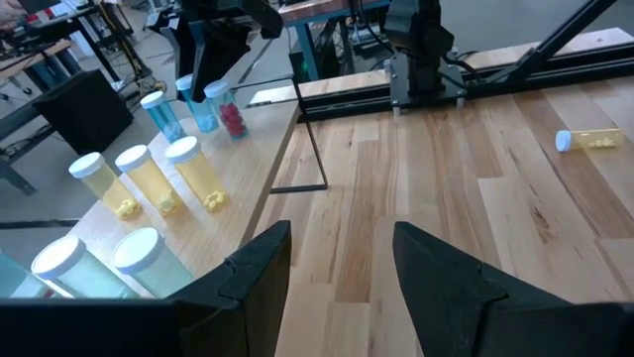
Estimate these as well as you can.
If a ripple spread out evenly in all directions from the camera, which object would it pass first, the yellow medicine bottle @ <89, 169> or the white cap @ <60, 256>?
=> the white cap
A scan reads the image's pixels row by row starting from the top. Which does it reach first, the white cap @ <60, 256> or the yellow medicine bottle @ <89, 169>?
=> the yellow medicine bottle
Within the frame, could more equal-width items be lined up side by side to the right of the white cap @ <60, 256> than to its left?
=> yes
